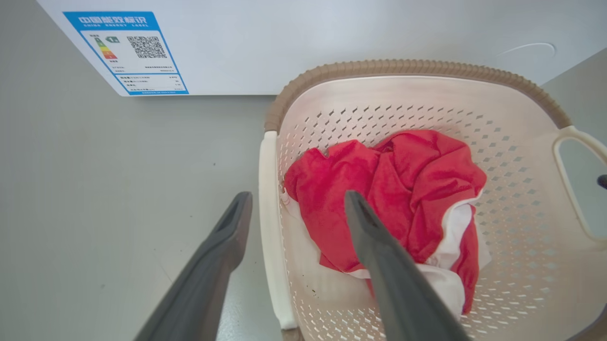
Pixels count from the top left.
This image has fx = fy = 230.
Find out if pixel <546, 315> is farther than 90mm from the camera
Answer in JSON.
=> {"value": true}
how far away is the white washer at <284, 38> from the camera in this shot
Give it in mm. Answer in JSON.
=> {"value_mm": 204}
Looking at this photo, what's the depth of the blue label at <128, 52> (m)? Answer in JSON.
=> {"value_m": 0.207}
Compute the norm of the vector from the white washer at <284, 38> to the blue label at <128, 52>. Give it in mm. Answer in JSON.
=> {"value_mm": 145}
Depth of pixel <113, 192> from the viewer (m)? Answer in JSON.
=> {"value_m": 0.261}
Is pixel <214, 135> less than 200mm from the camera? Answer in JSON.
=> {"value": false}
